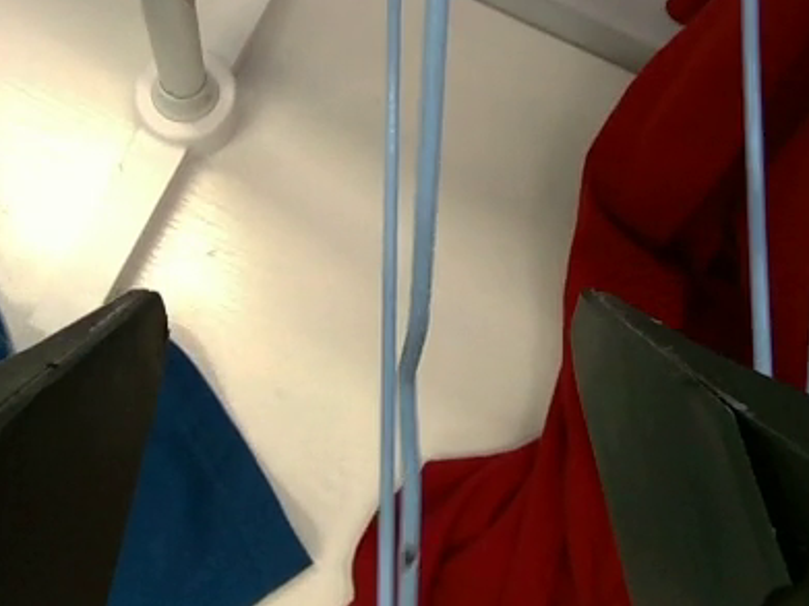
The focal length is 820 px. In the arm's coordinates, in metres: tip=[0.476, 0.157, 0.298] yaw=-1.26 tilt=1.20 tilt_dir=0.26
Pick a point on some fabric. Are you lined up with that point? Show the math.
Fabric: at (526, 600)
Where the gripper would land if it went straight down: (304, 422)
Offset right in the image ≈ 0.104 m
Offset up in the image ≈ -0.083 m
Image right, in the arm's axes = (cos(yaw), sin(yaw)) = (cos(-1.26), sin(-1.26)) = (0.306, -0.952)
Image up, in the arm's axes = (-sin(yaw), cos(yaw)) = (0.952, 0.306)
Move = offset right * image right + offset up * image up = 0.104 * (0.306, -0.952) + (-0.083) * (0.952, 0.306) = (-0.047, -0.124) m
Target = tip + move = (0.476, 0.157) + (-0.047, -0.124) = (0.429, 0.033) m
Distance to move = sqrt((-0.047)^2 + (-0.124)^2) = 0.133 m
Lined up (within 0.02 m)? 0.133 >= 0.02, so no
